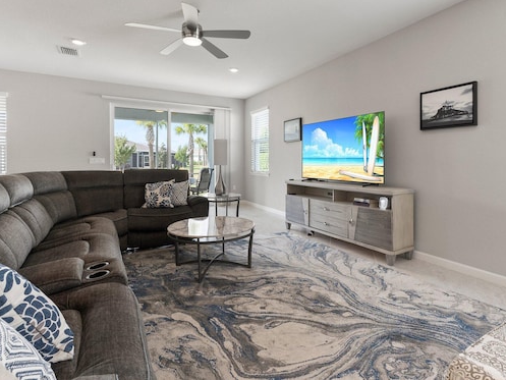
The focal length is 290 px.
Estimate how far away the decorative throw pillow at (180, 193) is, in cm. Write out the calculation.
Opposite edges: (181, 181), (179, 206)
True span: about 31.6 cm
Apparent span = sqrt((181 - 179)^2 + (206 - 181)^2) = 25 px
Distance from the camera = focal length * true span / apparent span = 290 * 31.6 / 25 = 366.6 cm
